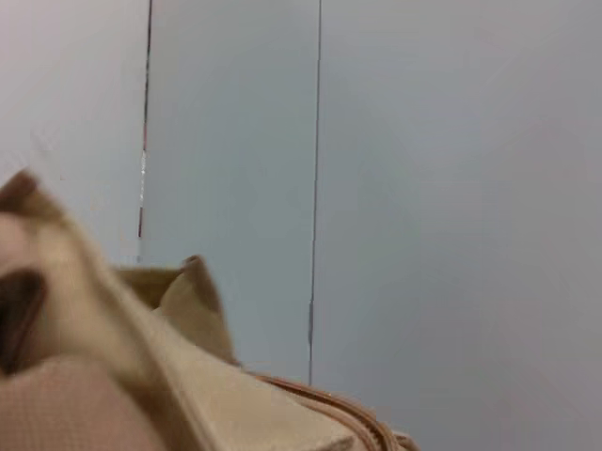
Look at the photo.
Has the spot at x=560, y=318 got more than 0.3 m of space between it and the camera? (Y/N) Y.
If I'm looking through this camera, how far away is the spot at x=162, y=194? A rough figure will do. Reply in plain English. The distance from the camera to the spot at x=162, y=194 comes out to 1.01 m.
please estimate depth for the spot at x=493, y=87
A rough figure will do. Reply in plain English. From the lens, the spot at x=493, y=87 is about 0.58 m away.
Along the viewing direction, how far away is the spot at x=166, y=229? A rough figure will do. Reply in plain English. From the lens, the spot at x=166, y=229 is about 0.99 m away.
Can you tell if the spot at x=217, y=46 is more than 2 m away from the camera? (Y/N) N.
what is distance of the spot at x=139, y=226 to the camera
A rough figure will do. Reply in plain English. The spot at x=139, y=226 appears at a camera distance of 1.04 m.
